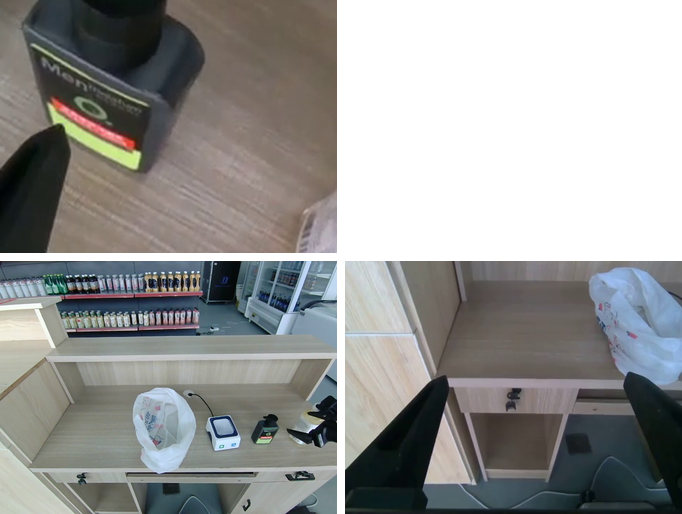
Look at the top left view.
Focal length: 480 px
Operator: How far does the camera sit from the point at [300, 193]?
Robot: Around 27.7 cm.
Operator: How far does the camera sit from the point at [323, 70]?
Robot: Around 30.8 cm.
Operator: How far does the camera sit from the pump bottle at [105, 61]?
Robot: Around 17.0 cm.
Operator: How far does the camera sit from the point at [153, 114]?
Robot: Around 18.7 cm.
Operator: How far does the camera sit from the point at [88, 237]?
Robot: Around 25.2 cm.
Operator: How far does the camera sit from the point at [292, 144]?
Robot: Around 28.7 cm.
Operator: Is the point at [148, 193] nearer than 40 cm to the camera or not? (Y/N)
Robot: Y
